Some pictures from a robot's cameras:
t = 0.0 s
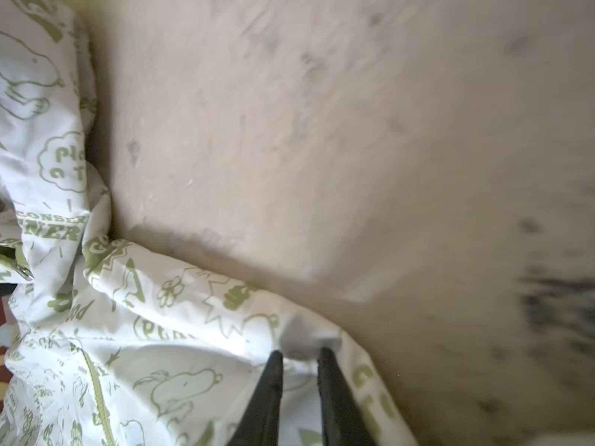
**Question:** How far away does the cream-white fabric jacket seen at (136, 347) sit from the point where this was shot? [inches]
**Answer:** 6.2 inches

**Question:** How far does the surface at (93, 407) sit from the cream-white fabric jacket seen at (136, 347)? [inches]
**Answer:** 5.7 inches

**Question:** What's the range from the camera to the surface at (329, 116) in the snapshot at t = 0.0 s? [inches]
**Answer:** 3.4 inches

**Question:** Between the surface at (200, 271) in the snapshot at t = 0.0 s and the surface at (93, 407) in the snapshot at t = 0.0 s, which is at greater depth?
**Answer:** The surface at (93, 407) in the snapshot at t = 0.0 s

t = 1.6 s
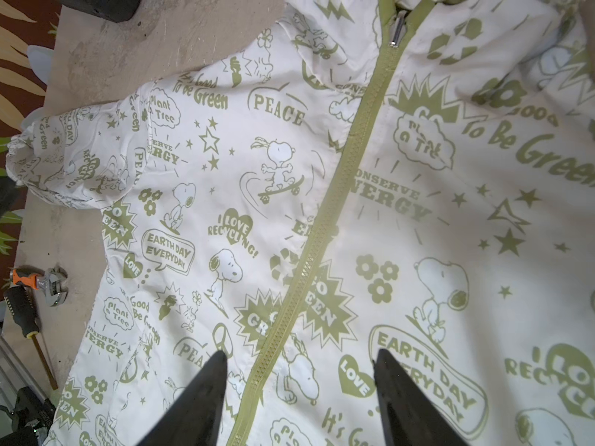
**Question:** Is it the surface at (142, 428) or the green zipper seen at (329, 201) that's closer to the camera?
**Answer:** The green zipper seen at (329, 201)

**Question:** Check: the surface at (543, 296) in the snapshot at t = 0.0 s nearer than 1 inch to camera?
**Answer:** No

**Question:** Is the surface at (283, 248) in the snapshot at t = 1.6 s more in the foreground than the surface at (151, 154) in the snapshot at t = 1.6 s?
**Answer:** Yes

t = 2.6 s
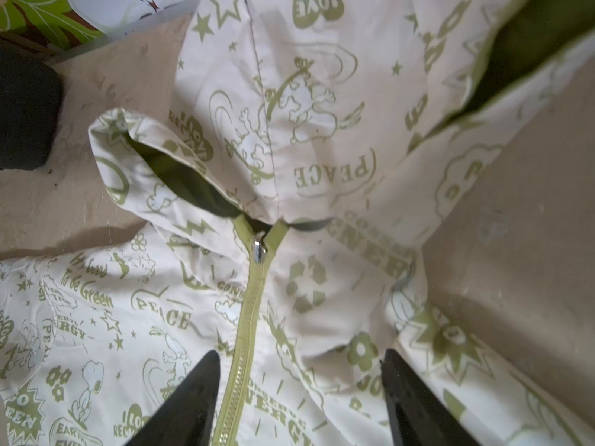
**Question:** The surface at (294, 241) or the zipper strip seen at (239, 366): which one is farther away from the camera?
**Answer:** The zipper strip seen at (239, 366)

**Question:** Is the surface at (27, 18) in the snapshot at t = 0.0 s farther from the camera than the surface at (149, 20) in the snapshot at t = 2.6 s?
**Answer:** No

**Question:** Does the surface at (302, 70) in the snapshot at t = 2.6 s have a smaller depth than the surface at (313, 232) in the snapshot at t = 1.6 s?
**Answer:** Yes

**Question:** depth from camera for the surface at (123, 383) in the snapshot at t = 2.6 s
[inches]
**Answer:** 9.3 inches

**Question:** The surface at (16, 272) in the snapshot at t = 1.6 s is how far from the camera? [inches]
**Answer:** 17.9 inches

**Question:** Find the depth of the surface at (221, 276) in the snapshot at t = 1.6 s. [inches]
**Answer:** 9.9 inches

